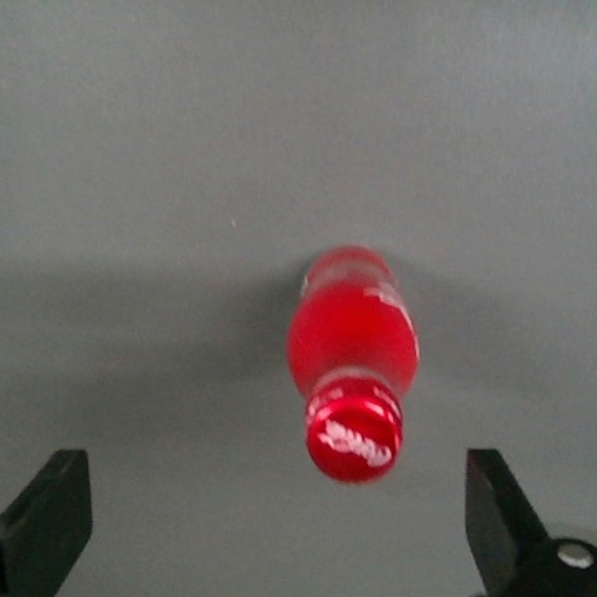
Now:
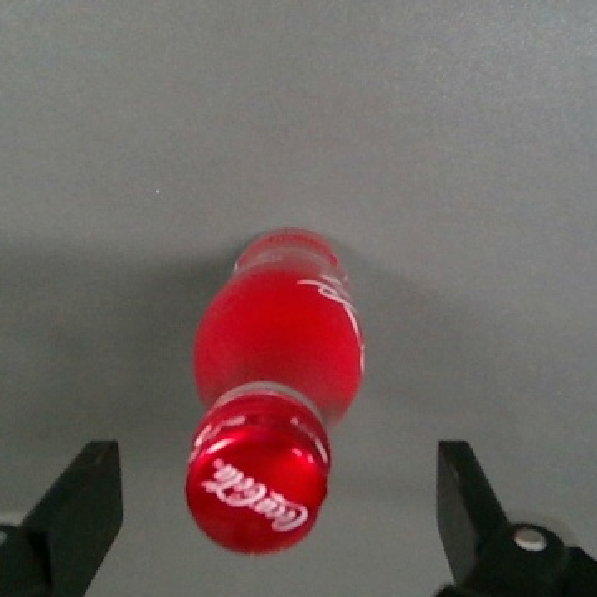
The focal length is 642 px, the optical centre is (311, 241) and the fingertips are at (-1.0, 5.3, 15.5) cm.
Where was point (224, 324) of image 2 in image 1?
[310, 327]
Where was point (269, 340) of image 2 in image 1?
[347, 337]
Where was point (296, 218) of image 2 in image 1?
[349, 236]
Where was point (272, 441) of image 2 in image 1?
[361, 406]
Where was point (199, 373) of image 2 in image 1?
[295, 366]
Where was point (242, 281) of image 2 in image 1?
[319, 294]
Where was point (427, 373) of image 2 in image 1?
[471, 357]
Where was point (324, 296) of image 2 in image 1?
[383, 300]
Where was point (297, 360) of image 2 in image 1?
[370, 350]
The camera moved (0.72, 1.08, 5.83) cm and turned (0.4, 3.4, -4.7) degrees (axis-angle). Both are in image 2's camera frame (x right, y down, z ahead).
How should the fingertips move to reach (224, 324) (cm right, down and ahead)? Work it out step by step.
Match in image 1: (310, 327)
Lens distortion: small
Without the rotation = (310, 327) rotated by (-0.4, -3.4, 4.7) degrees = (265, 330)
Parallax in x = 265 - 224 = 41 px
Pixels from centre = 265 - 311 = -46 px
Depth = (focal length · move right - pixels from centre · move ahead) / parallax = (642 · 0.72 - (-46) · 5.83) / 41 = (462.24 - (-268.18)) / 41 = 730.42 / 41 = 17.8 cm
Right of the camera = (x - centre x) · depth / focal length = (224 - 311) · 17.8 / 642 = -2.4 cm
Down from the camera = (y - centre y) · depth / focal length = (324 - 241) · 17.8 / 642 = 2.3 cm
Offset = (right, down, depth) - fingertips = (-2.4, 2.3, 17.8) - (-1.0, 5.3, 15.5) = (-1.4, -3.0, 2.3) cm
Between the fingers? no
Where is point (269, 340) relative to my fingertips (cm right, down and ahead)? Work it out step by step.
Match in image 1: (347, 337)
Lens distortion: small
Without the rotation = (347, 337) rotated by (-0.4, -3.4, 4.7) degrees = (301, 343)
Parallax in x = 301 - 269 = 32 px
Pixels from centre = 301 - 311 = -10 px
Depth = (focal length · move right - pixels from centre · move ahead) / parallax = (642 · 0.72 - (-10) · 5.83) / 32 = (462.24 - (-58.3)) / 32 = 520.54 / 32 = 16.3 cm
Right of the camera = (x - centre x) · depth / focal length = (269 - 311) · 16.3 / 642 = -1.1 cm
Down from the camera = (y - centre y) · depth / focal length = (340 - 241) · 16.3 / 642 = 2.5 cm
Offset = (right, down, depth) - fingertips = (-1.1, 2.5, 16.3) - (-1.0, 5.3, 15.5) = (-0.1, -2.8, 0.8) cm
Between the fingers? no
